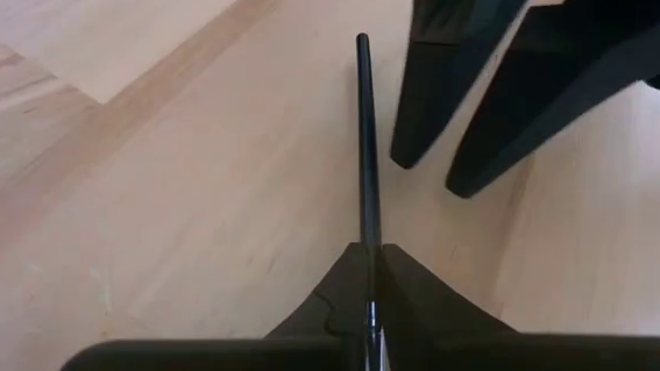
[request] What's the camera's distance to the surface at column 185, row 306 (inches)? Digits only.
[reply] 3.9
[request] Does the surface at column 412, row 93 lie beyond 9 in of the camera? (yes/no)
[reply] no
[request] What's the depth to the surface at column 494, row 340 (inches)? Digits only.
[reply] 1.8
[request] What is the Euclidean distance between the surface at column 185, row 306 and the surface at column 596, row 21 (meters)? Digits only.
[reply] 0.132
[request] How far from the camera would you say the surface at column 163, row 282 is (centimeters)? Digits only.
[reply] 10.0
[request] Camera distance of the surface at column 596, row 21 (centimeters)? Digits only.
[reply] 9.8
